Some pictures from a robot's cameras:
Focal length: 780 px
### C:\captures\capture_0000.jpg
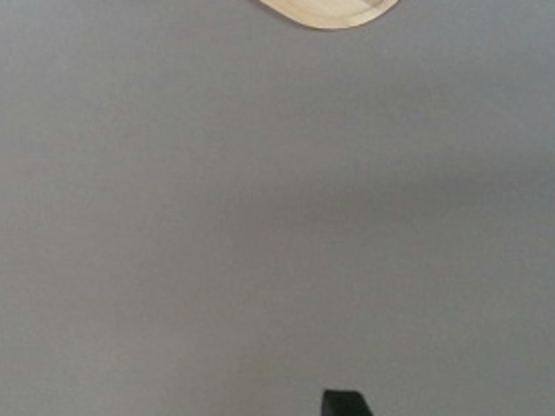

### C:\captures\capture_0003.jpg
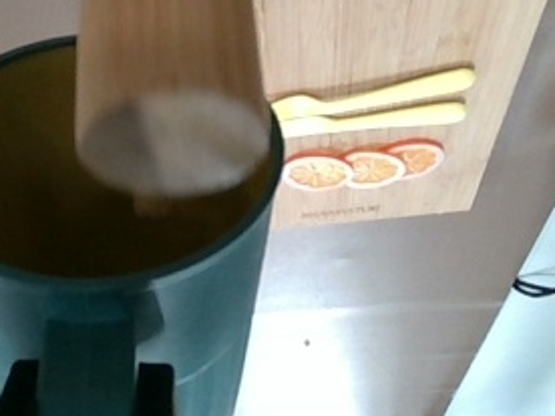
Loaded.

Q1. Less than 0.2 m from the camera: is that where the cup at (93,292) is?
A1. yes

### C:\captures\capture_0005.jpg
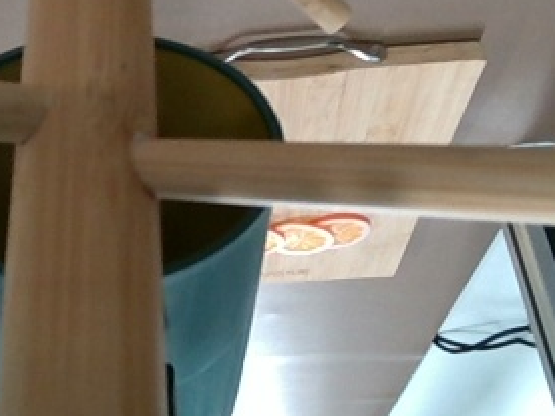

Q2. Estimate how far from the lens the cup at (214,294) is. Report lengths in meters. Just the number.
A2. 0.160

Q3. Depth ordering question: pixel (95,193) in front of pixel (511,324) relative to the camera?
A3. yes

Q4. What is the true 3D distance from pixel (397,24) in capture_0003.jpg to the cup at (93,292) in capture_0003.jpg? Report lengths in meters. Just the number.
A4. 0.405

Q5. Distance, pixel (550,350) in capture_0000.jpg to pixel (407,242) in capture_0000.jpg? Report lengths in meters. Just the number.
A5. 0.159

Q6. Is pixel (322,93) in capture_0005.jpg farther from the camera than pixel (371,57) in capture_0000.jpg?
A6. no

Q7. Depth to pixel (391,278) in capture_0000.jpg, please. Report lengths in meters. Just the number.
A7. 0.691

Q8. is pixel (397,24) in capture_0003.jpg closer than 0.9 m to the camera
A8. yes

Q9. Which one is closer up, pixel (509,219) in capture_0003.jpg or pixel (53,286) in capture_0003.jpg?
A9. pixel (53,286) in capture_0003.jpg

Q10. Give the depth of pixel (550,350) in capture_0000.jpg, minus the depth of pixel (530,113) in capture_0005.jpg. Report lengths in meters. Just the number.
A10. 0.141

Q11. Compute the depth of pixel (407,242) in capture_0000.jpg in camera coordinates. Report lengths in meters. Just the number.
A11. 0.685

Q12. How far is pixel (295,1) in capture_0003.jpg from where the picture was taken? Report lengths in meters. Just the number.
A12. 0.473

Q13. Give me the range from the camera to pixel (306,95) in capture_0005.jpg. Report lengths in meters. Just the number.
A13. 0.507

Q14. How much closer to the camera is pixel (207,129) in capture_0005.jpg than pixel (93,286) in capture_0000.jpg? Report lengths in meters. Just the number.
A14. 0.468

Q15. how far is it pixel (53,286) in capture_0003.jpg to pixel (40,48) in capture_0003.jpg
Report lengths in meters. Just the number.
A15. 0.072

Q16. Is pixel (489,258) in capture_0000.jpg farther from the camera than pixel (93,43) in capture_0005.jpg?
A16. yes

